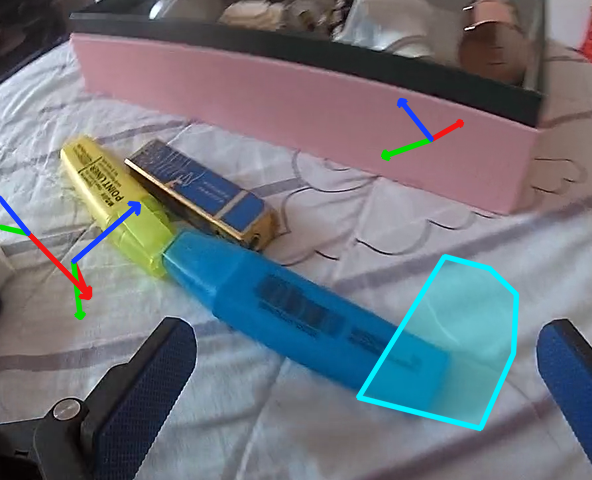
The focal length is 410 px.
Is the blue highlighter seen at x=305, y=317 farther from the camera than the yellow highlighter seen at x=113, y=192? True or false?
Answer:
false
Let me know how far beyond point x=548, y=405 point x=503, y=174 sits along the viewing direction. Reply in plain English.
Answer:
Roughly 0.040 meters farther from the camera.
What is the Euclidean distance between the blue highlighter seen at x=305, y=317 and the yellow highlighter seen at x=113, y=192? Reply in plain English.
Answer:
About 0.102 meters, straight-line.
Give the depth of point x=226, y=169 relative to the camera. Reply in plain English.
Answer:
Roughly 0.186 meters.
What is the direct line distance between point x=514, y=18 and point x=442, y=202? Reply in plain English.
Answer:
The distance is about 0.139 meters.
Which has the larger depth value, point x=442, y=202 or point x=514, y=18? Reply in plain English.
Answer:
Point x=514, y=18 lies farther out.
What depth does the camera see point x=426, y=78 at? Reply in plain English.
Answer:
0.134 meters.
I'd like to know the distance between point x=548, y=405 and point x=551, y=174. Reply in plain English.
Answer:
~0.117 meters
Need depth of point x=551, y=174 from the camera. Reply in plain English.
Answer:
0.168 meters from the camera.
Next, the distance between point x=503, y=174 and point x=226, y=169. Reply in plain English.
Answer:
approx 0.121 meters
